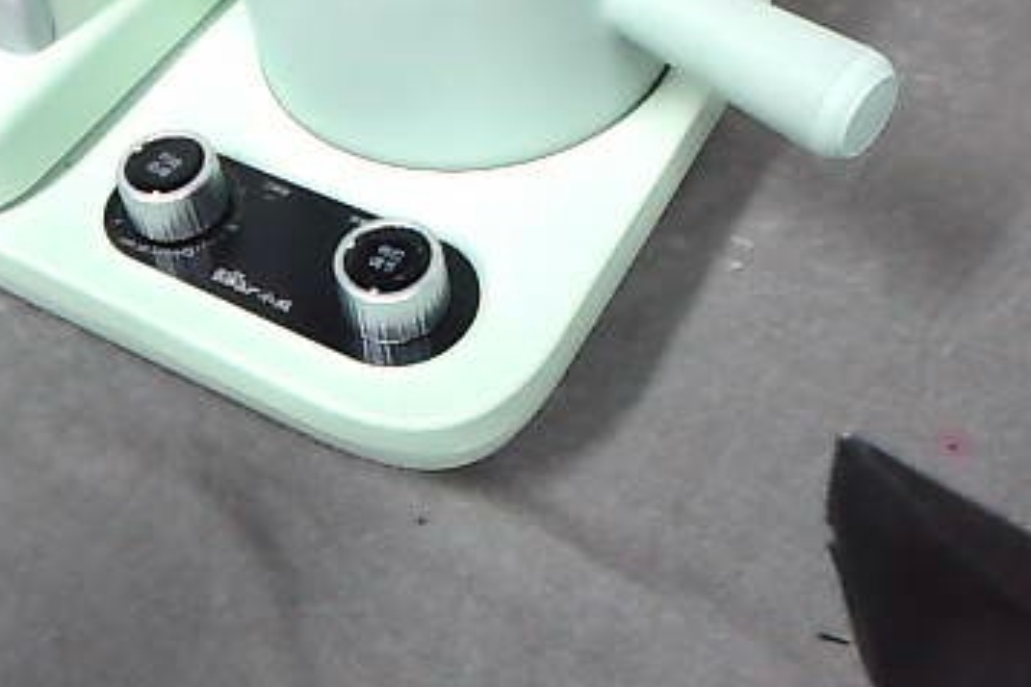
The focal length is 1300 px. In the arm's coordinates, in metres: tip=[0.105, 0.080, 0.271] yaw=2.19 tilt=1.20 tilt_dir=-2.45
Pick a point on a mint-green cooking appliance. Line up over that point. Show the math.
Mint-green cooking appliance: at (192, 165)
Going straight down, the gripper lands: below the picture
Offset right in the picture ~ -0.084 m
Offset up in the picture ~ 0.237 m
Picture right, in the arm's axes = (cos(yaw), sin(yaw)) = (cos(2.19), sin(2.19)) = (-0.580, 0.814)
Picture up, in the arm's axes = (-sin(yaw), cos(yaw)) = (-0.814, -0.580)
Move = offset right * picture right + offset up * picture up = -0.084 * (-0.580, 0.814) + 0.237 * (-0.814, -0.580) = (-0.144, -0.206) m
Goal = tip + move = (0.105, 0.080) + (-0.144, -0.206) = (-0.039, -0.126) m
Distance to move = sqrt((-0.144)**2 + (-0.206)**2) = 0.251 m
Lined up to begin with (within 0.02 m)? 0.251 >= 0.02, so no
